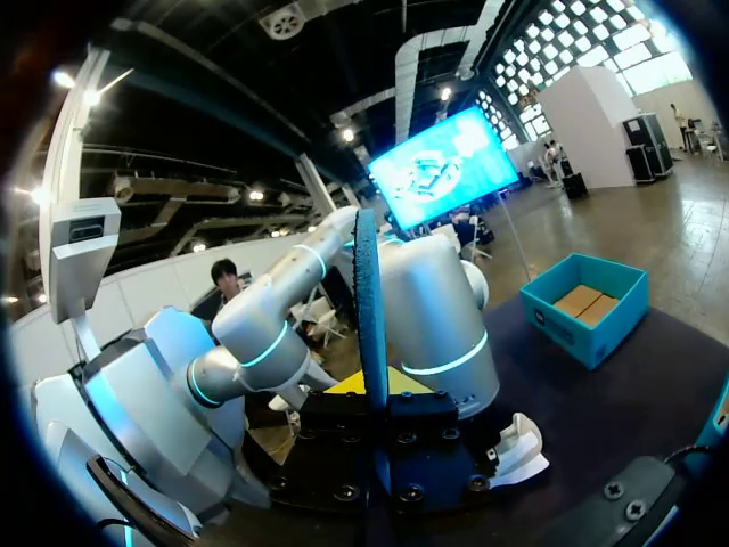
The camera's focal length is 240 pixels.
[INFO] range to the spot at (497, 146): 1.35 metres
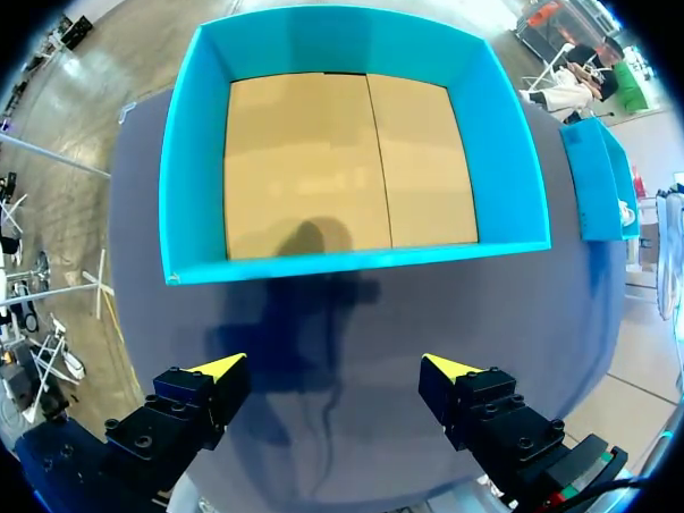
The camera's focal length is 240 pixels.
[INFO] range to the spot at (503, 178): 0.25 metres
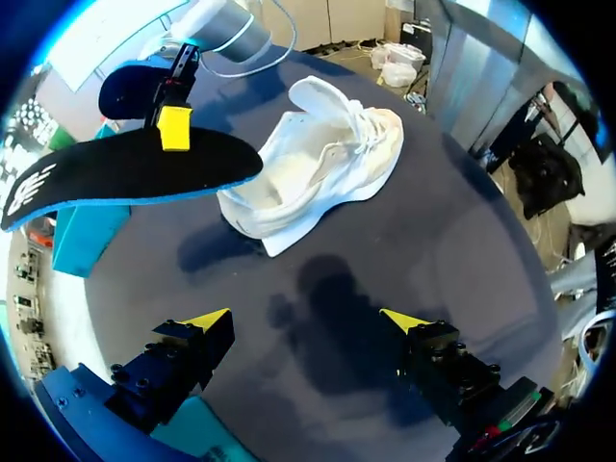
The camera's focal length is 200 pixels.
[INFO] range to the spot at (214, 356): 0.08 metres
